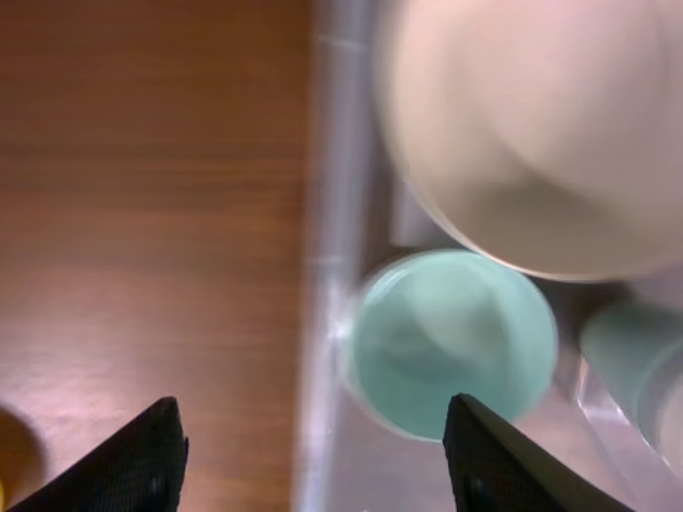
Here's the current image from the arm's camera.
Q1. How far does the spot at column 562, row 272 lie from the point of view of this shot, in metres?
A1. 0.239 metres

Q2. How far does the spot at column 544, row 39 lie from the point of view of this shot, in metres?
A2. 0.264 metres

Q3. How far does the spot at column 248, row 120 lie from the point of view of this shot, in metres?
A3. 0.303 metres

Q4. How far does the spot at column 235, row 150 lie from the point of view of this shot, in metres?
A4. 0.307 metres

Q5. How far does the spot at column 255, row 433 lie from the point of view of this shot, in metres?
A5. 0.360 metres

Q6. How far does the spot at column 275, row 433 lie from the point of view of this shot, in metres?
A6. 0.359 metres

